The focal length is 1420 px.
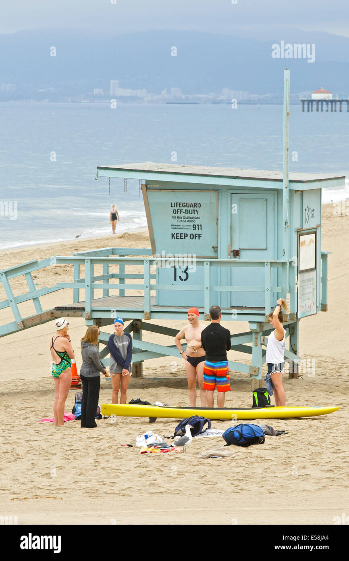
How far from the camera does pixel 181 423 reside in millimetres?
17953

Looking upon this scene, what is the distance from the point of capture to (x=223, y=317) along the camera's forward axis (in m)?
23.0

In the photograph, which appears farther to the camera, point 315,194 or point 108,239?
point 108,239

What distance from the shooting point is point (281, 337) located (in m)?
19.5

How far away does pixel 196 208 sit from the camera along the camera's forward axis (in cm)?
2375

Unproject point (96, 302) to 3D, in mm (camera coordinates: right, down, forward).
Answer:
(-1364, 384, 24859)

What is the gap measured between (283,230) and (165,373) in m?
6.55

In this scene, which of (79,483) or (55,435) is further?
(55,435)

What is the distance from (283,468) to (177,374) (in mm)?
12573

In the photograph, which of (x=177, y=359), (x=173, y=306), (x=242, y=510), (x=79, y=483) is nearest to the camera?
(x=242, y=510)

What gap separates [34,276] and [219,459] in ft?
94.2

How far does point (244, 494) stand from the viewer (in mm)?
13844

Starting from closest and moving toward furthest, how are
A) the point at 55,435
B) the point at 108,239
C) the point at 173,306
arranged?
the point at 55,435, the point at 173,306, the point at 108,239

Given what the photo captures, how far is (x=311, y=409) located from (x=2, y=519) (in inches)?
317

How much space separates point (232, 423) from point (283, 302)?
2043 millimetres

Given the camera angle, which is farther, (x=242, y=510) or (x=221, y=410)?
(x=221, y=410)

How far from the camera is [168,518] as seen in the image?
40.0 feet

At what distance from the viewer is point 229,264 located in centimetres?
2247

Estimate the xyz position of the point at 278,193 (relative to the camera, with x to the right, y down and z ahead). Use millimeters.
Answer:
(1677, -1403, 22969)

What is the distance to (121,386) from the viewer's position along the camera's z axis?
69.0ft

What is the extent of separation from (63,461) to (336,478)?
351 centimetres

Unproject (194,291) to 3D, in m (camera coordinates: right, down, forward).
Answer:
(0.34, 0.18, 24.06)

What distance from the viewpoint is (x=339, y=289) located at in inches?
1550
